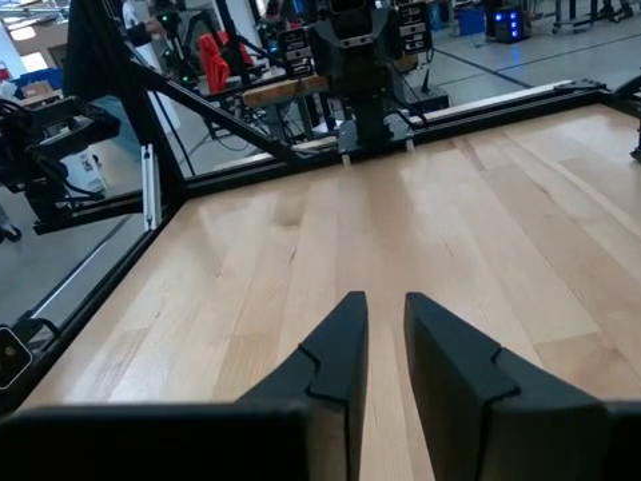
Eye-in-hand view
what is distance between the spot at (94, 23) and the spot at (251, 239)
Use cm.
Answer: That's roughly 41.2 cm.
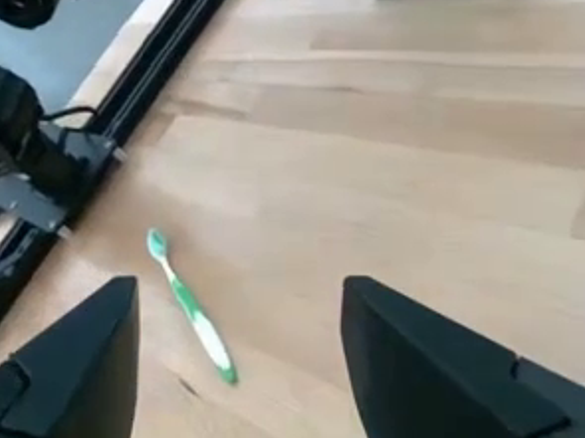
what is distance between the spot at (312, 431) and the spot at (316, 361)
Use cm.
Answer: That's roughly 4.6 cm.
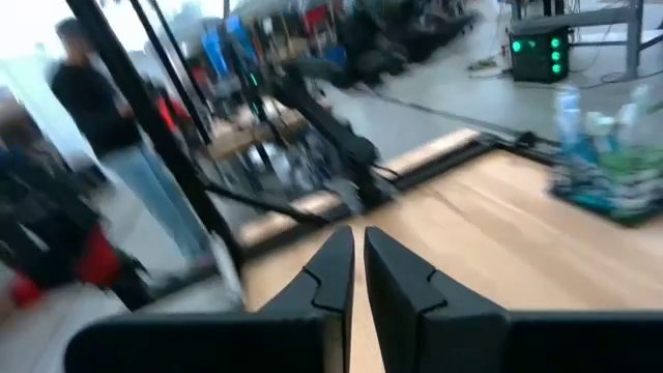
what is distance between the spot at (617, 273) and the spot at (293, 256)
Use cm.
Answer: That's roughly 57.8 cm.
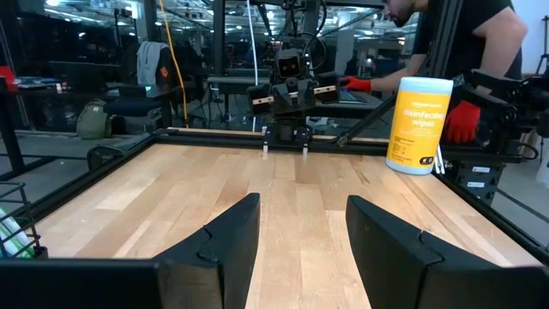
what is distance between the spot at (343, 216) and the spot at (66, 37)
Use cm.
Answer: That's roughly 429.1 cm.
